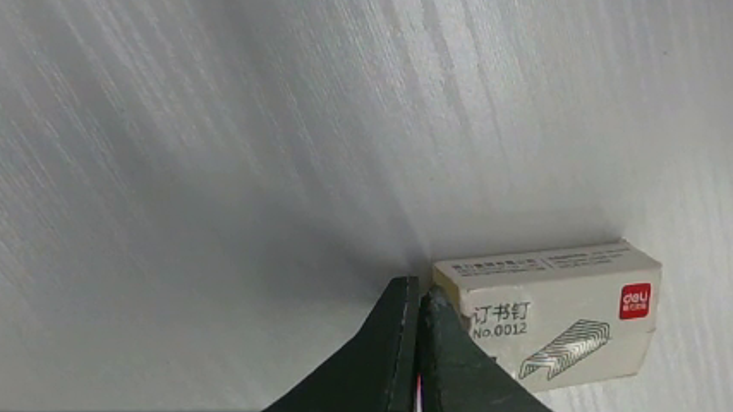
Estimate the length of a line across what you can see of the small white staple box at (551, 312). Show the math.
Actual span: about 3.0 cm
Edges: (545, 251), (560, 386)
Span in the image = sqrt((560 - 545)^2 + (386 - 251)^2) = 136 px
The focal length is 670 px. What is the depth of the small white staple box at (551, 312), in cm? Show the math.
Depth = focal length * actual span / span in the image = 670 * 3.0 / 136 = 14.8 cm
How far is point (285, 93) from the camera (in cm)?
12.3
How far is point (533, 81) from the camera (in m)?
0.141
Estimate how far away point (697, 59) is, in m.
0.154
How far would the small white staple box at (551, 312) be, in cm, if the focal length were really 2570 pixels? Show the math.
Depth = focal length * actual span / span in the image = 2570 * 3.0 / 136 = 56.7 cm
